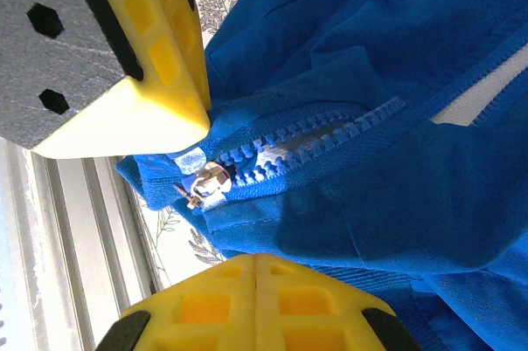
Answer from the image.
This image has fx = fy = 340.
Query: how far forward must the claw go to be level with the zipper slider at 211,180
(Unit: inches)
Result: 0.7 inches.
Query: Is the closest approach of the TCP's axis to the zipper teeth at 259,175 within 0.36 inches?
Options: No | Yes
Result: No
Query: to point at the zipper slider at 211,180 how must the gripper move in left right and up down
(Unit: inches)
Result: Left 0.5 inches / up 0.7 inches.
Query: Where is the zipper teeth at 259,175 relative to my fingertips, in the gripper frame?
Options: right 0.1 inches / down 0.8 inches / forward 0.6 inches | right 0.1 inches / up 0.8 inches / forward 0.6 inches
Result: right 0.1 inches / up 0.8 inches / forward 0.6 inches
